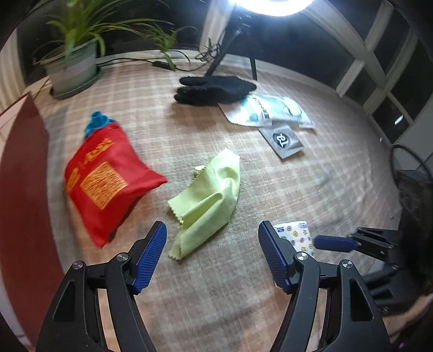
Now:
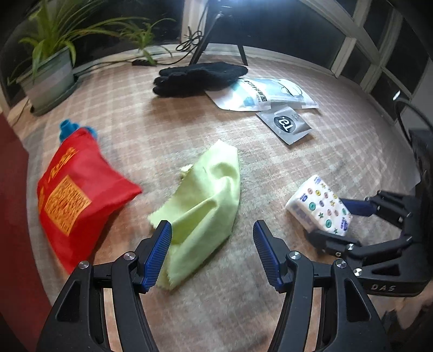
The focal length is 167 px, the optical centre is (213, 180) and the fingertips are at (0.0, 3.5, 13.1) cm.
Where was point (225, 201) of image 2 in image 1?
[227, 196]
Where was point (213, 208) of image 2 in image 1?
[219, 199]
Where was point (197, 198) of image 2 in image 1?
[207, 191]
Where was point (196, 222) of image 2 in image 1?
[206, 209]
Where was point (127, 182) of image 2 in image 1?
[153, 172]
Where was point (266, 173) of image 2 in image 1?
[261, 179]
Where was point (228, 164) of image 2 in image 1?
[232, 168]
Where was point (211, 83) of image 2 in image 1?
[224, 98]
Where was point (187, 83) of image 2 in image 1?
[205, 96]
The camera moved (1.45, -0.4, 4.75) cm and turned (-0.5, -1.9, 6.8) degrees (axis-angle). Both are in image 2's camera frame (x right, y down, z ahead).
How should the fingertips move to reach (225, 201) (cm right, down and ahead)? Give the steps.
Same point in image 1: (227, 196)
Lens distortion: small
Without the rotation = (227, 196) rotated by (0.5, 1.9, -6.8) degrees = (234, 192)
Shift in x = 234 − 225 = 9 px, too small to triangulate
Depth by eye ≈ 13.5 cm
Right of the camera = (x − centre x) × depth / focal length = (225 − 213) × 13.5 / 167 = 1.0 cm
Down from the camera = (y − centre y) × depth / focal length = (201 − 180) × 13.5 / 167 = 1.7 cm
Offset = (right, down, depth) − fingertips = (1.0, 1.7, 13.5) − (0.0, 3.5, 13.1) = (1.0, -1.8, 0.4) cm
Would the fingertips close on that exact spot? maybe
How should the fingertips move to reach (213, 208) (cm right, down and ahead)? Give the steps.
Same point in image 1: (219, 199)
Lens distortion: small
Without the rotation = (219, 199) rotated by (0.5, 1.9, -6.8) degrees = (227, 196)
Shift in x = 227 − 213 = 14 px
Pixels from centre = 227 − 213 = 14 px
Depth = (focal length × move right − pixels from centre × move ahead) / shift = (167 × 1.45 − 14 × 4.75) / 14 = (242.15 − 66.5) / 14 = 175.65 / 14 = 12.5 cm
Right of the camera = (x − centre x) × depth / focal length = (213 − 213) × 12.5 / 167 = 0.0 cm
Down from the camera = (y − centre y) × depth / focal length = (208 − 180) × 12.5 / 167 = 2.1 cm
Offset = (right, down, depth) − fingertips = (0.0, 2.1, 12.5) − (0.0, 3.5, 13.1) = (0.0, -1.4, -0.6) cm
Would the fingertips close on that exact spot? maybe
